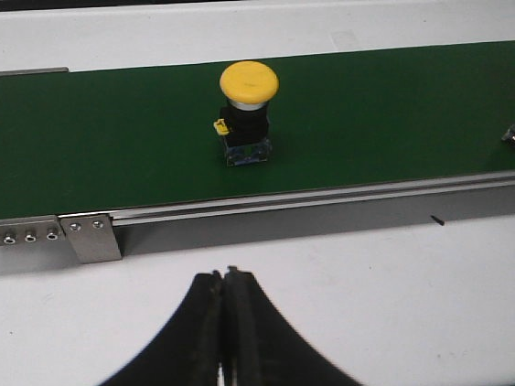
To pick up the yellow button at x=247, y=81, how wide is it across? 3.8 cm
